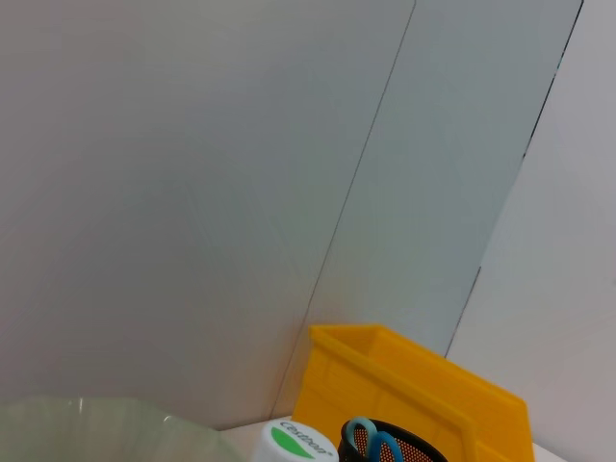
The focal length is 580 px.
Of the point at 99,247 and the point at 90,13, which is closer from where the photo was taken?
the point at 90,13

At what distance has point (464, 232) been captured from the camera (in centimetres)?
85.5

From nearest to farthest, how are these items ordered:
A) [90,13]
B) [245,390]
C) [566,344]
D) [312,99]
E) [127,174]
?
[90,13]
[127,174]
[312,99]
[245,390]
[566,344]

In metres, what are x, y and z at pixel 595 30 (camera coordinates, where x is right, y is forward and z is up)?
(0.434, 0.874, 0.301)

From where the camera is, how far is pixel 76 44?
360 millimetres

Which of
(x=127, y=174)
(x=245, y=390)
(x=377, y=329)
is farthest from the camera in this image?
(x=377, y=329)

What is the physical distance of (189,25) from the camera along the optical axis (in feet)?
1.352

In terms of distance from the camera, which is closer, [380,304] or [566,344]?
[380,304]

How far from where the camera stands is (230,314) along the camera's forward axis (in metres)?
0.542

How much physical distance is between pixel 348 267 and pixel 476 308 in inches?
14.33

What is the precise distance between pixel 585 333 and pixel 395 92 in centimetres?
48.1

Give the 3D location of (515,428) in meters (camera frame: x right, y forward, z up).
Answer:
(0.213, 0.591, -0.195)

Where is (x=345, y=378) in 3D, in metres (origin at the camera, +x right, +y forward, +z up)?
(0.042, 0.570, -0.141)

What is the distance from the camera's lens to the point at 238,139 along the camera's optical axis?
1.569ft

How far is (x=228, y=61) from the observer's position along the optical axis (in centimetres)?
44.6

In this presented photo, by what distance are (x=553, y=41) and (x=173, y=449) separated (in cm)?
76.7

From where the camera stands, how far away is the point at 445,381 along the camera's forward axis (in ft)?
2.096

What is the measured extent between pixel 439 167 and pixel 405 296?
0.584 feet

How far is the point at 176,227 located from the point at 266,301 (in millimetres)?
148

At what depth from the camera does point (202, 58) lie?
1.407ft

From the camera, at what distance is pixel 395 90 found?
617 mm

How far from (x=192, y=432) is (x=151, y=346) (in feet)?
0.260

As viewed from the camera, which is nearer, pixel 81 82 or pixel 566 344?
pixel 81 82
